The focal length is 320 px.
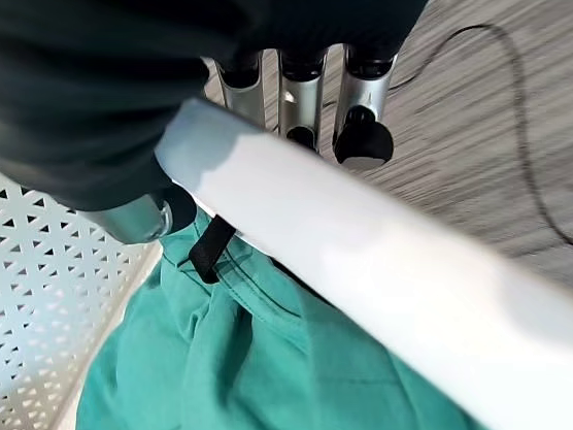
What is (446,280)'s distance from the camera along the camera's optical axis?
0.067 metres

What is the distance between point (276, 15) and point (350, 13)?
18 mm

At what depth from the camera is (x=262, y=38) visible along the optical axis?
0.234 ft

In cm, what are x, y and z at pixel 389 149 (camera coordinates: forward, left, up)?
(12.2, -3.7, 2.4)

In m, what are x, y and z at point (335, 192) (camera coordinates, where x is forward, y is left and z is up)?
(0.076, -0.011, 0.005)

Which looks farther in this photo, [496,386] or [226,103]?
[226,103]

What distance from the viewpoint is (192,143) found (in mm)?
87

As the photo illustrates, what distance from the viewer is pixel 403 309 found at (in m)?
0.069

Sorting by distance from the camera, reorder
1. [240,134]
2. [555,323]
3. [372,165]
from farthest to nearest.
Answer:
[372,165] → [240,134] → [555,323]

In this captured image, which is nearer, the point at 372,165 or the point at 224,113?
the point at 224,113

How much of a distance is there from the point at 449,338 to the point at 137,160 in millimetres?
78

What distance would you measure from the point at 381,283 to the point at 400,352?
0.59 inches

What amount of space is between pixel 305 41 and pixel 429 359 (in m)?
0.076

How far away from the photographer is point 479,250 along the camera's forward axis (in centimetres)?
6.7

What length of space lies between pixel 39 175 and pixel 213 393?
0.123 meters

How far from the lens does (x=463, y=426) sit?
131 millimetres

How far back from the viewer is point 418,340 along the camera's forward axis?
68mm

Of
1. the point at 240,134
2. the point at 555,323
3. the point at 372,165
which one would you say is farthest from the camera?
the point at 372,165

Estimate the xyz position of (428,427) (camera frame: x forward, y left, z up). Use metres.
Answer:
(0.132, -0.056, -0.085)

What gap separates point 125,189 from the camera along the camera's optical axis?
0.081m

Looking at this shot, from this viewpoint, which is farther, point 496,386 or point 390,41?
point 390,41

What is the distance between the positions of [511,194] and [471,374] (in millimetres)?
779

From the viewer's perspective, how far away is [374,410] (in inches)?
5.28
